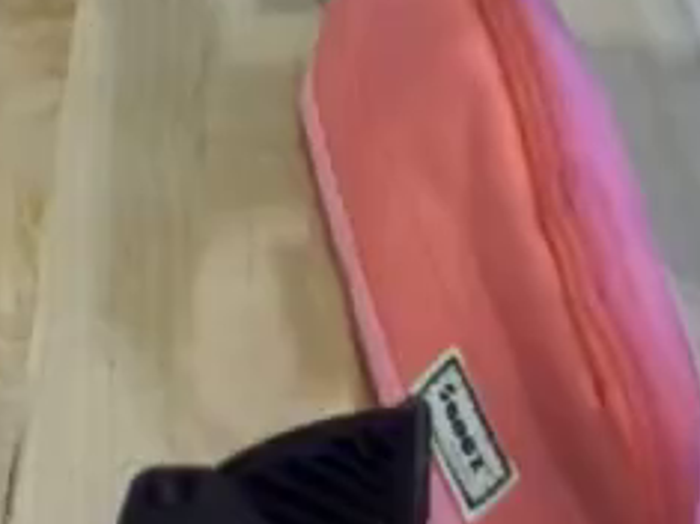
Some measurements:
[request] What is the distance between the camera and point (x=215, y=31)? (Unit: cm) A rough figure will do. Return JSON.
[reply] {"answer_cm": 39}
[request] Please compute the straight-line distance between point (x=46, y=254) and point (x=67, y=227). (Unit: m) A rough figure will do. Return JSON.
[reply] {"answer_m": 0.01}
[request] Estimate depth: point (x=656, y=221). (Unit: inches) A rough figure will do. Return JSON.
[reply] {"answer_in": 14}
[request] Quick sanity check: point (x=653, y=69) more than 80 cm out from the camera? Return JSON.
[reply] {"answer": false}
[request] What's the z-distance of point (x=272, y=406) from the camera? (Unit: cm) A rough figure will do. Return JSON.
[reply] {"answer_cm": 30}
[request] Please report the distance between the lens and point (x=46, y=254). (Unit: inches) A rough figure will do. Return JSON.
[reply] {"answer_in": 13}
